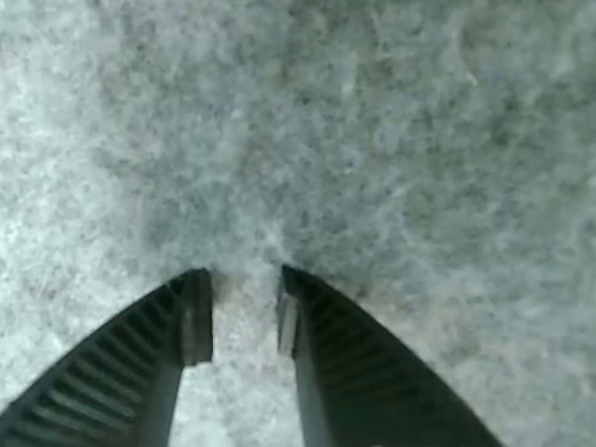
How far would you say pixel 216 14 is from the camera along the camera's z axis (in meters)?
0.124

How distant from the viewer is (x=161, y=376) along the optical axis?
10.2 cm

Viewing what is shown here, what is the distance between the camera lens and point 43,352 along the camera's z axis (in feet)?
0.538

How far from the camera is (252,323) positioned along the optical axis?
0.157 meters

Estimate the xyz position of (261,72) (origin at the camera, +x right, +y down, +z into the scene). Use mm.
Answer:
(-8, -32, 129)

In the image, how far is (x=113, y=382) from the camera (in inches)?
3.80

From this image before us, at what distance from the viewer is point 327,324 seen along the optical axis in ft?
0.378

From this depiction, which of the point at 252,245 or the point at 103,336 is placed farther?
the point at 252,245

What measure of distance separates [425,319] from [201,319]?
5.8cm

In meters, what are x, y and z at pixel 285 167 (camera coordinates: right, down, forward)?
(-0.003, -0.013, 0.139)

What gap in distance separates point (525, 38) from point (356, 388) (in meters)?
0.078

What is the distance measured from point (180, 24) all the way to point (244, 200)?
0.139 feet

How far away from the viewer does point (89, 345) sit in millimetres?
104

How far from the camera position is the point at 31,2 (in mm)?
122

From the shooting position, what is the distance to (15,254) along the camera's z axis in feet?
0.490

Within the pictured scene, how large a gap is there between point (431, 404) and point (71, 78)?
0.097 metres

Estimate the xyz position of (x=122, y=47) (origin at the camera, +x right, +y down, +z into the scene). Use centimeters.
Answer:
(-3.8, -3.8, 12.7)

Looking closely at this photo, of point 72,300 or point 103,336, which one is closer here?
point 103,336

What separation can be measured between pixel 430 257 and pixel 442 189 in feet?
0.057

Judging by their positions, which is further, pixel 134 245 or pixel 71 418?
pixel 134 245
